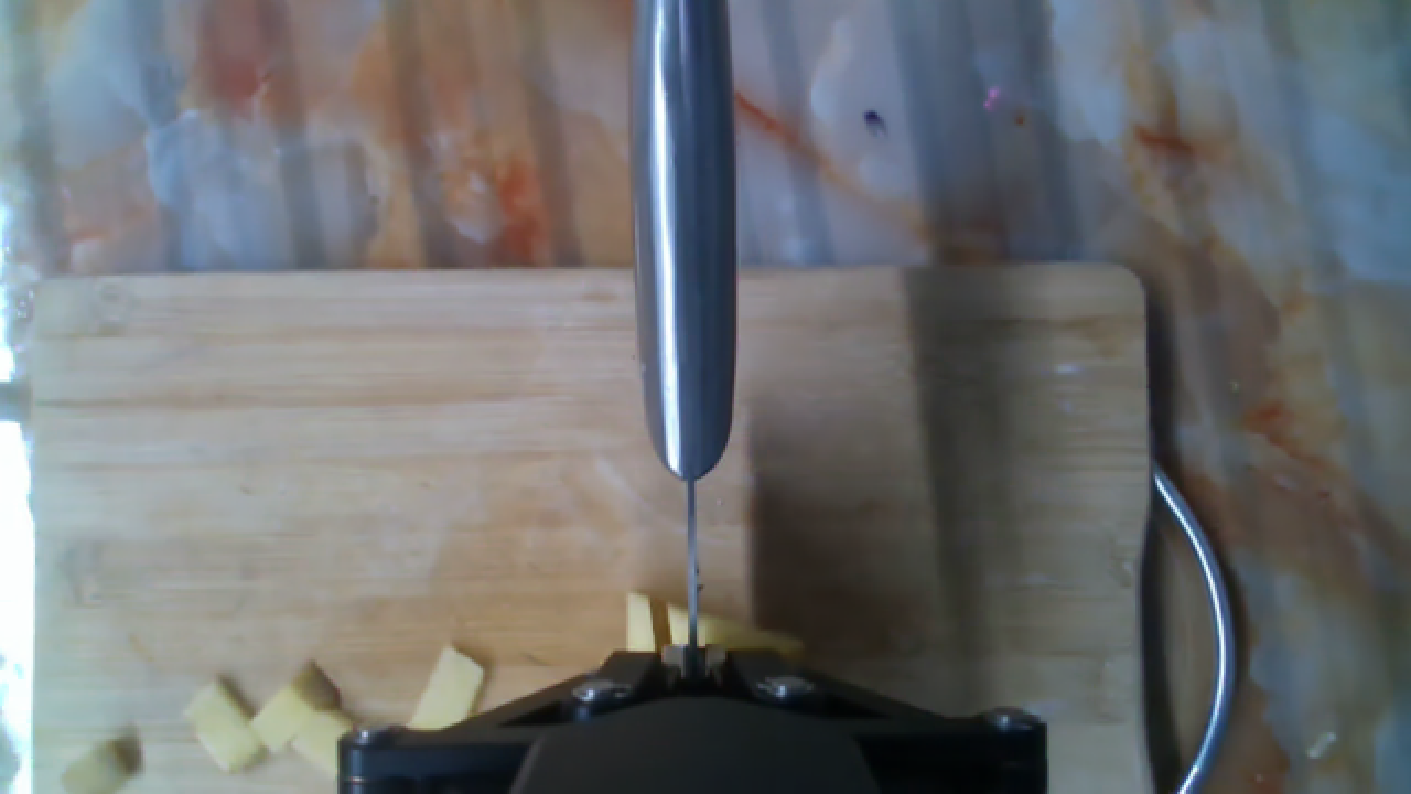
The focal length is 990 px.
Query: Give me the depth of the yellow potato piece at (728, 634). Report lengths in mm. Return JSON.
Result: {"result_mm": 294}
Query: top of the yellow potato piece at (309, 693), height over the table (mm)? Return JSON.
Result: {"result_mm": 20}
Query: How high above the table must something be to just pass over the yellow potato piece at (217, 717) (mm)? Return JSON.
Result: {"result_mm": 19}
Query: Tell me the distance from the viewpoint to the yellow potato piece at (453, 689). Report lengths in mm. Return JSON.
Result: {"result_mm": 293}
